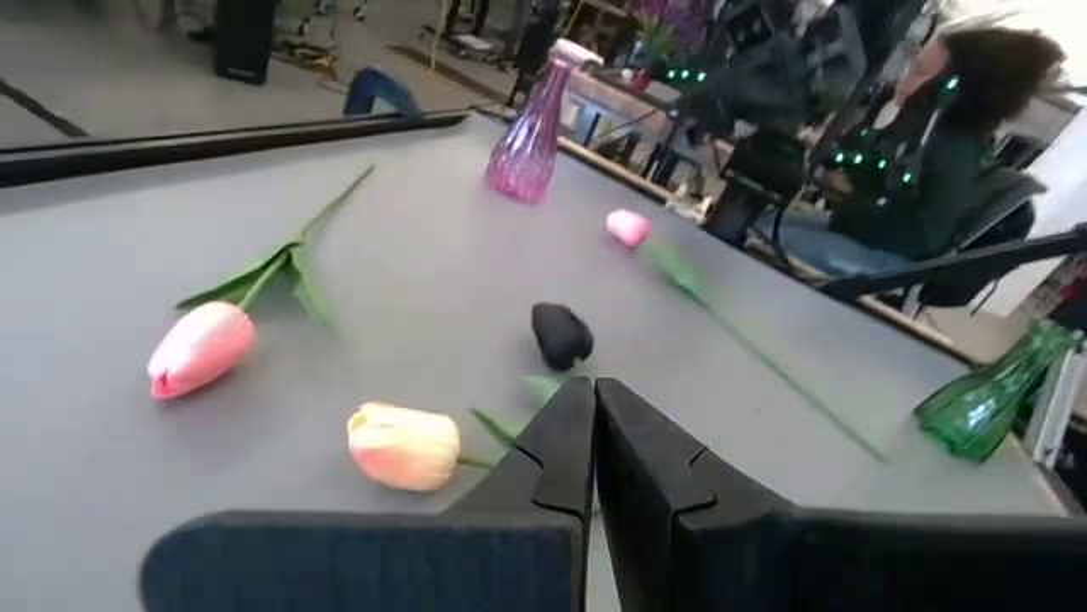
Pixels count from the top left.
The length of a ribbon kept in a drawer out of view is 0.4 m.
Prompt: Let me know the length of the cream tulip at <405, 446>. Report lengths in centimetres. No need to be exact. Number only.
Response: 5

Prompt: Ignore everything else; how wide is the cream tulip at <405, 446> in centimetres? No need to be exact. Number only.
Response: 3

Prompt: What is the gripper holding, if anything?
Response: The gripper doesn't appear to be holding anything, as its fingers are closed together.

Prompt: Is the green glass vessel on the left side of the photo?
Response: No, it is on the right side.

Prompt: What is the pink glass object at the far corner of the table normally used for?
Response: It looks like a vase, which is normally used for holding flowers.

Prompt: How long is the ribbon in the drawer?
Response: 0.4 m

